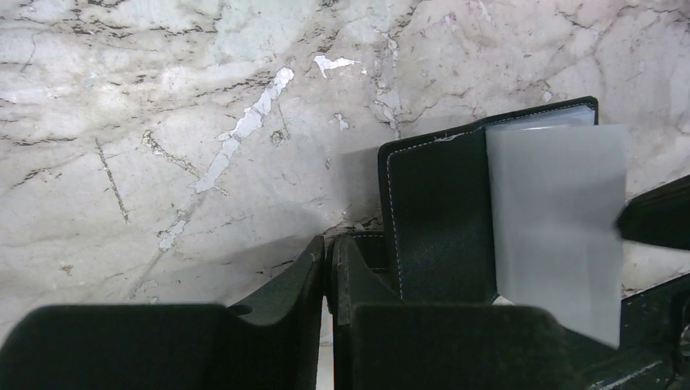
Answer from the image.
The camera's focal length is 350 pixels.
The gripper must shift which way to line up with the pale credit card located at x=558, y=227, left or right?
From what I can see, right.
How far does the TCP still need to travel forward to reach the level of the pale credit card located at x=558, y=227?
It's 0.006 m.
